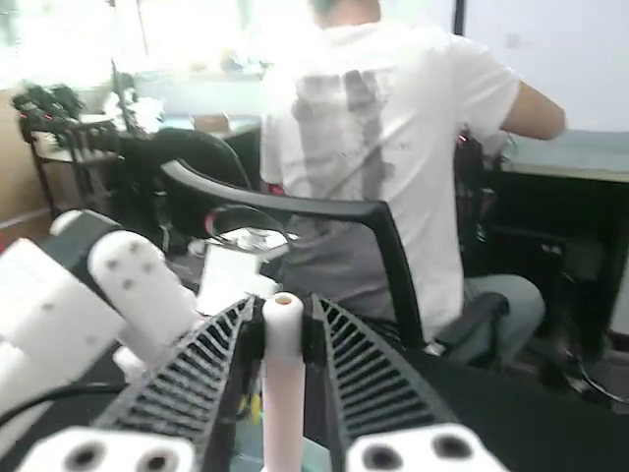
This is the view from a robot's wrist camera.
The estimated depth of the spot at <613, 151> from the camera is 130.6 cm.
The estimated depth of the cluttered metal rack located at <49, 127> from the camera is 188.5 cm.
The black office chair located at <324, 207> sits 57.2 cm from the camera.
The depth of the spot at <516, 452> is 41.8 cm.
